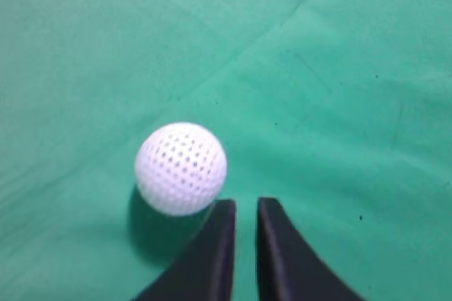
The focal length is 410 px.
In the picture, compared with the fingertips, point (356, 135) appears higher.
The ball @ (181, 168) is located 2.0 in from the end effector's fingertips.
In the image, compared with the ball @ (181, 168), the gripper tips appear lower.
